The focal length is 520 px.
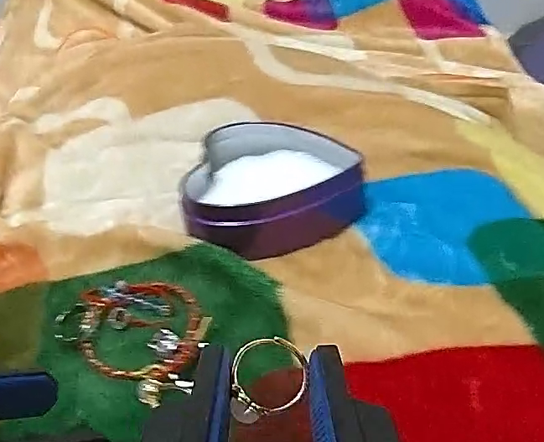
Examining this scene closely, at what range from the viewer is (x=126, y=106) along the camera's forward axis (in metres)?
0.398

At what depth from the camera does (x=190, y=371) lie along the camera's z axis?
0.210 metres

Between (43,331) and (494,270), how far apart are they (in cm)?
22.4

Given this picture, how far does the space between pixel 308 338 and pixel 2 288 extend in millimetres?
164

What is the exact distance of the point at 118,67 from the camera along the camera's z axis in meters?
0.433

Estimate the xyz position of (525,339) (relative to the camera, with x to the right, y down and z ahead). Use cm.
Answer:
(11.0, 5.0, 20.2)

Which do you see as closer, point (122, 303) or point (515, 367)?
point (515, 367)

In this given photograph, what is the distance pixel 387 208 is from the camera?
11.46 inches

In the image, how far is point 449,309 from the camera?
8.62 inches

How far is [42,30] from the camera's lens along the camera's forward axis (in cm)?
65.6

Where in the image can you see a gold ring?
(267,377)

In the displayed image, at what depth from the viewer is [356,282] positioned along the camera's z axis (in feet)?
0.793

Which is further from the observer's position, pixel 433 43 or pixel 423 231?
pixel 433 43

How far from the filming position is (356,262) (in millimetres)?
255

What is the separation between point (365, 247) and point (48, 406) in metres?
0.171

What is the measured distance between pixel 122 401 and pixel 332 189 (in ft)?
0.478

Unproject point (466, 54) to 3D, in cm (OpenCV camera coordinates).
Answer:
(25.7, -22.1, 62.6)

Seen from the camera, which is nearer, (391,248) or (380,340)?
(380,340)
